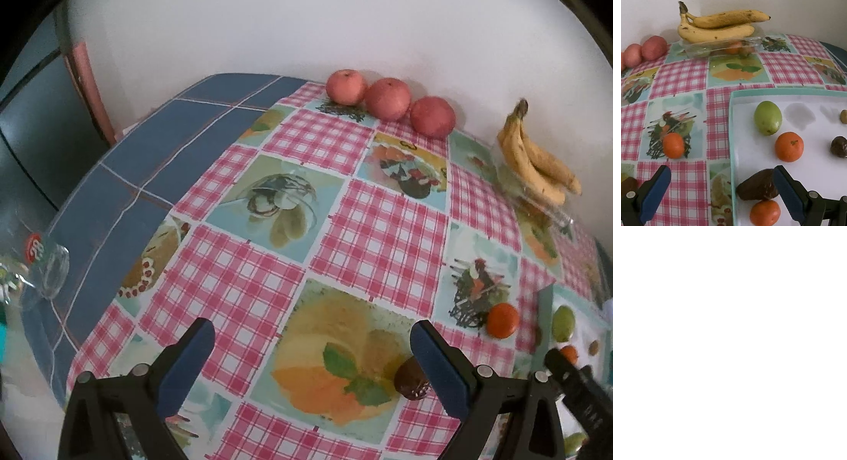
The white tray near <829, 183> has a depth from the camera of 142 millimetres.
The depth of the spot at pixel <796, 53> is 313 millimetres.
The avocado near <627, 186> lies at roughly 125 millimetres from the camera.
